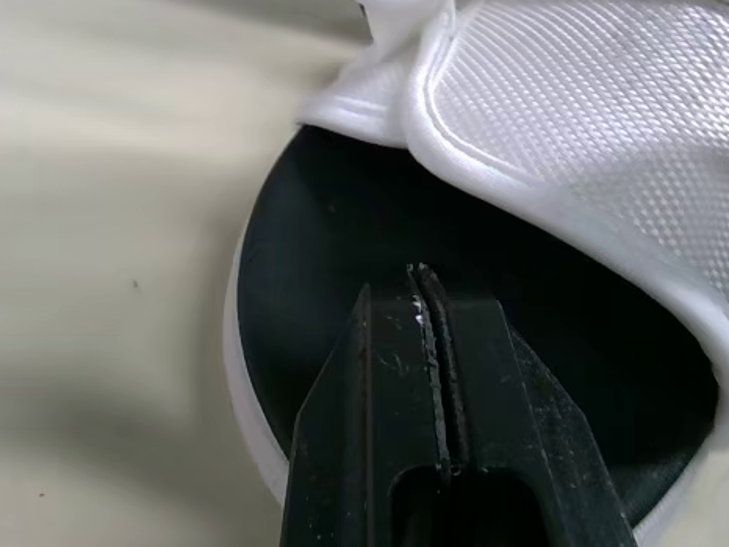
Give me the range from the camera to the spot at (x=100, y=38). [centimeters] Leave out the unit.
17.6
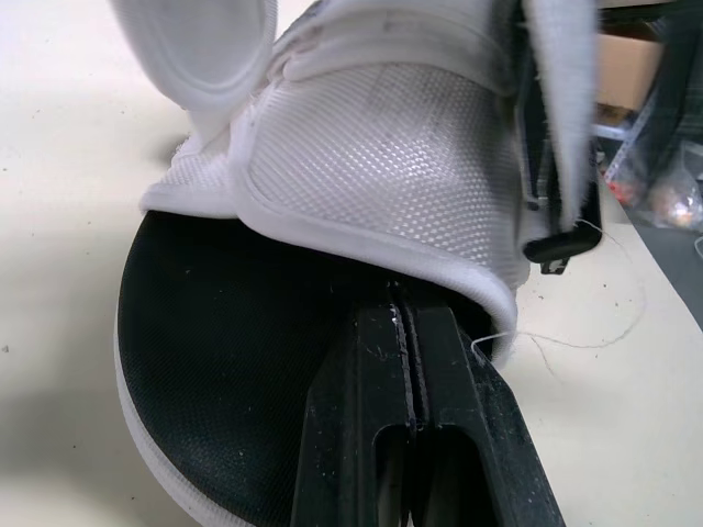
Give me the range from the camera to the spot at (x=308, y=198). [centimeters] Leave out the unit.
8.5
